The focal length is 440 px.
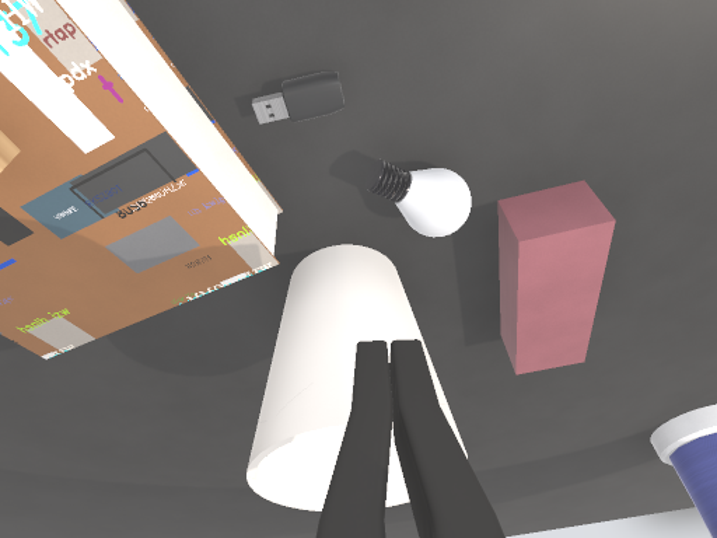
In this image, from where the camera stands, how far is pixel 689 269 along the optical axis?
256 mm

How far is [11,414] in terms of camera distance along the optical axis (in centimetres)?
31.0

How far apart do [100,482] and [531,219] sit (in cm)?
42.9

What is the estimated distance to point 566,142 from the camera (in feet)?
0.63

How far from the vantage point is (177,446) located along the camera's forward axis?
0.36 meters

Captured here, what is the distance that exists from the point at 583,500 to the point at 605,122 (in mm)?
525

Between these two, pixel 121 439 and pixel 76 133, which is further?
pixel 121 439

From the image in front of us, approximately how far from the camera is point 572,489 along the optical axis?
0.51m

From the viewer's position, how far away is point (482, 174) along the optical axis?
20.0cm

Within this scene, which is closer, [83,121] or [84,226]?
[83,121]

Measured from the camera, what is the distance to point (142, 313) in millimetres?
194

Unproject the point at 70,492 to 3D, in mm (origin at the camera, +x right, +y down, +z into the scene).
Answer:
(-267, 207, 411)

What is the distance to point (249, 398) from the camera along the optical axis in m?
0.32

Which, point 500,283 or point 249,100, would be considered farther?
point 500,283

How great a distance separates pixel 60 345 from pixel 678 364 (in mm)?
398

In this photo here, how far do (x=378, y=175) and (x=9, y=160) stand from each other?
0.12 m

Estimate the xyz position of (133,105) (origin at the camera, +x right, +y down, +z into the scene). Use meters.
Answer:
(-0.066, -0.048, 0.131)

